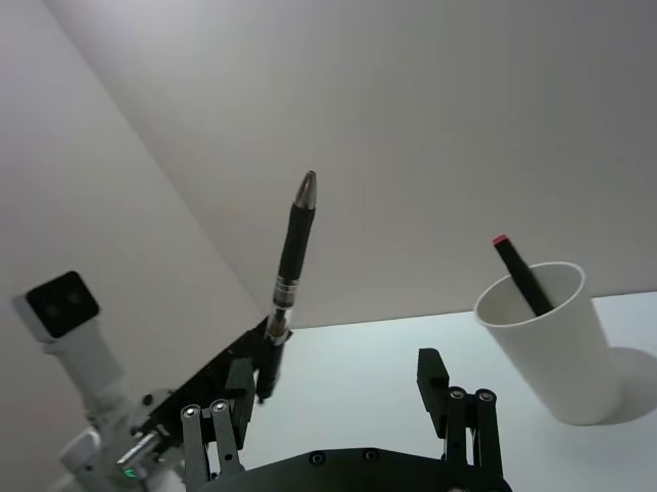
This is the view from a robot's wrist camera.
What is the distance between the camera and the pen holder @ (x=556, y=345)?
30.0 cm

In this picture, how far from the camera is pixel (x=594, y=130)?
37.9 cm

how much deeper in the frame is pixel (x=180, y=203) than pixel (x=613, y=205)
51.7 cm

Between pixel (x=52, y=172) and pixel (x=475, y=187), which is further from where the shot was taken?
Pixel (x=52, y=172)

